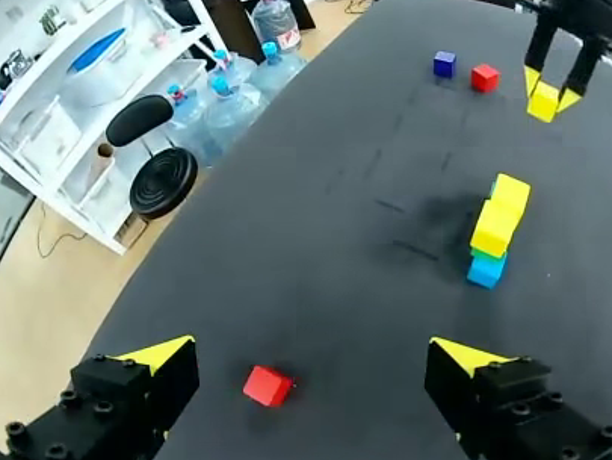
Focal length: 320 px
Please report the distance between the lens and the red cube near x=265, y=383. (in centimetres)

I'd say 26 centimetres.

Please report the distance between the lens and the surface at x=413, y=23. (in centimetres)

I'd say 53 centimetres.

Please report the distance between the lens and the surface at x=358, y=194. (in centimetres)

I'd say 37 centimetres.

Please report the distance between the lens and the surface at x=192, y=297. (in centimetres)

I'd say 36 centimetres.

Please report the distance between the lens and the surface at x=393, y=17. (in centimetres)

I'd say 56 centimetres.

Please report the distance between the lens and the surface at x=457, y=70. (in centimetres)

I'd say 43 centimetres.

